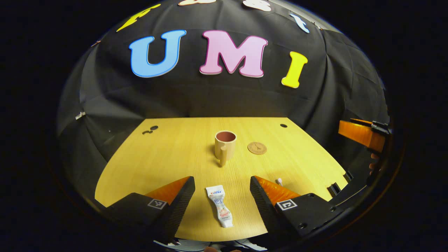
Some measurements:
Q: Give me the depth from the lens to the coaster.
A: Approximately 492 mm
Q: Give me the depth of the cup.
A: Approximately 363 mm
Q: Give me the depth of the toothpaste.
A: Approximately 228 mm
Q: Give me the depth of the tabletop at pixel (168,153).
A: Approximately 421 mm
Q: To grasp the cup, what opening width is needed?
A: Approximately 69 mm
